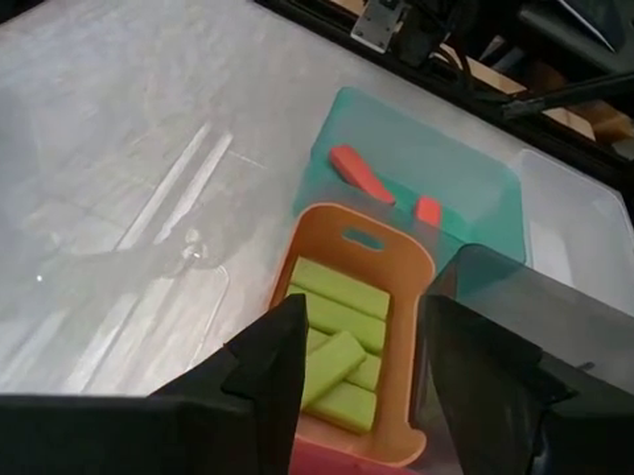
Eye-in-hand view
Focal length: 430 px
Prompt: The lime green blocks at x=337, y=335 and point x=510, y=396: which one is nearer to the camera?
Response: Point x=510, y=396

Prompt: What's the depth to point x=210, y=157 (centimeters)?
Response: Approx. 36.4 cm

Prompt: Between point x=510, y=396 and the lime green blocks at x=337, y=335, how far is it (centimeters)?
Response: Approx. 21.4 cm

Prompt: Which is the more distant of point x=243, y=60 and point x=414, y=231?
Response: Point x=243, y=60

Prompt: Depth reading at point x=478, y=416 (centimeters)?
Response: Approx. 7.4 cm

